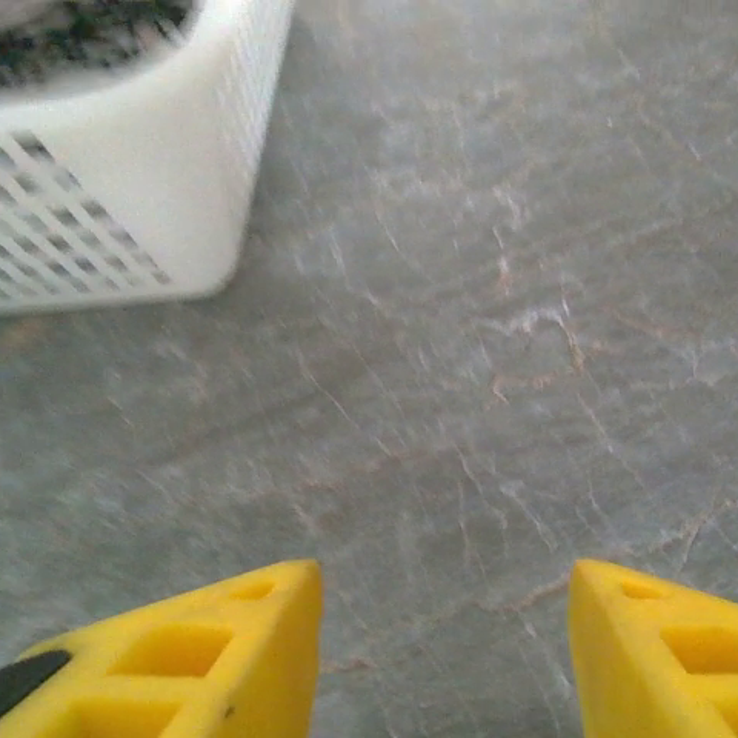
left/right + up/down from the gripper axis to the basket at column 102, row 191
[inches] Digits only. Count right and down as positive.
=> (-3.9, -1.7)
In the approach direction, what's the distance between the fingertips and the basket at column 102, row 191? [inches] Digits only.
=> 4.2
